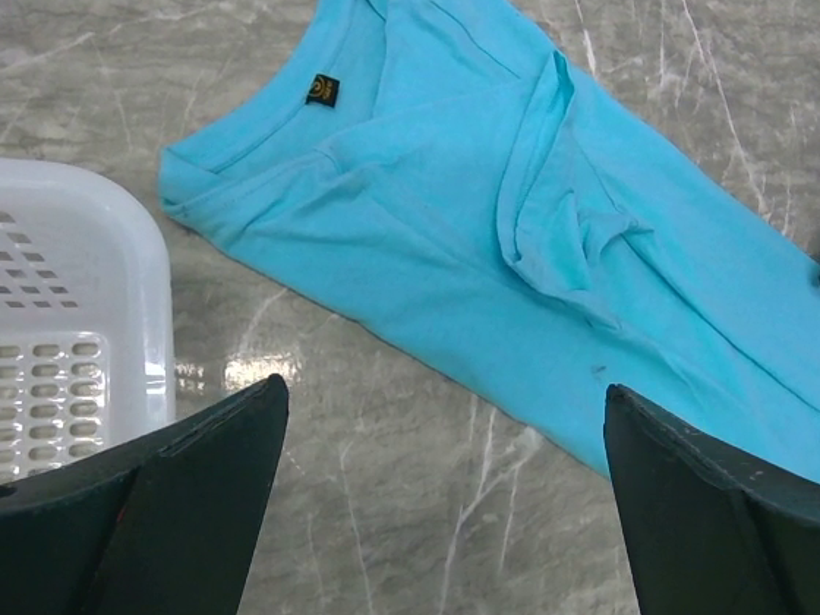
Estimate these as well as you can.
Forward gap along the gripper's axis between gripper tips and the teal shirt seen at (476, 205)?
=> About 0.197 m
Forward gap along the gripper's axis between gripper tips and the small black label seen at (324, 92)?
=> About 0.231 m
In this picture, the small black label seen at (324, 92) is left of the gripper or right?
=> Left
